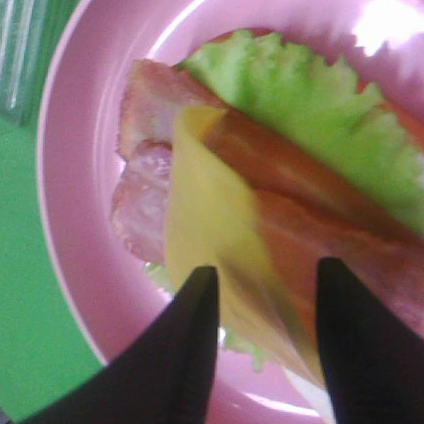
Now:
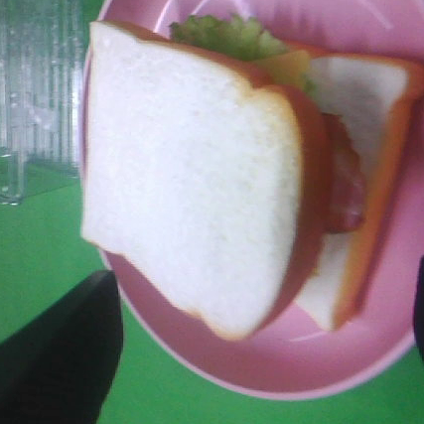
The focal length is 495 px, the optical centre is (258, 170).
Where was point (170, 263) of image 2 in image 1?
hidden
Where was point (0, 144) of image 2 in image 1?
out of view
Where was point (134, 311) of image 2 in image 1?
[94, 343]
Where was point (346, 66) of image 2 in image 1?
out of view
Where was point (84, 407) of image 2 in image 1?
on the gripper
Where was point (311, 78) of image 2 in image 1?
out of view
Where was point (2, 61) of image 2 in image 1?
out of view
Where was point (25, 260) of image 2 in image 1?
out of view
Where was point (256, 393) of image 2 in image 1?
out of view
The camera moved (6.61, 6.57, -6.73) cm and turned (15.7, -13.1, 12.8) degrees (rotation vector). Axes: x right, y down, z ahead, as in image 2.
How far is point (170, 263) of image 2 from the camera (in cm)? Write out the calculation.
In image 1: hidden, so can't triangulate
Depth by eye ≈ 20.5 cm
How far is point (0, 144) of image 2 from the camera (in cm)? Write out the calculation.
In image 1: out of view, so can't triangulate
Depth by eye ≈ 39.1 cm
